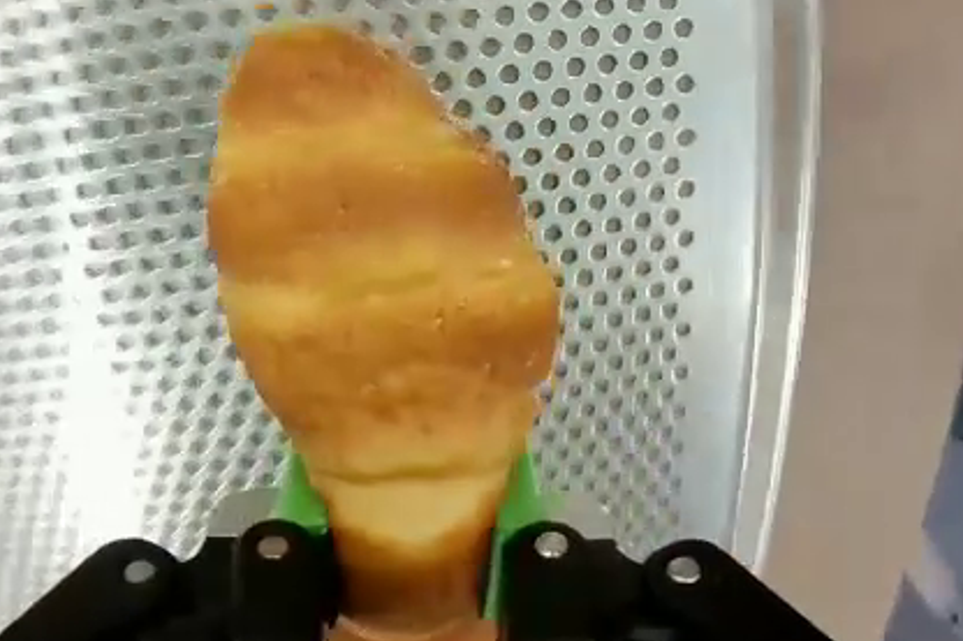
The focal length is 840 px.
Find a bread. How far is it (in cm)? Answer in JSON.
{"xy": [385, 285], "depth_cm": 10.9}
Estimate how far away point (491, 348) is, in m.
0.111
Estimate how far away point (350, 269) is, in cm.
10.9
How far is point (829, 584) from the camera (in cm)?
27.6
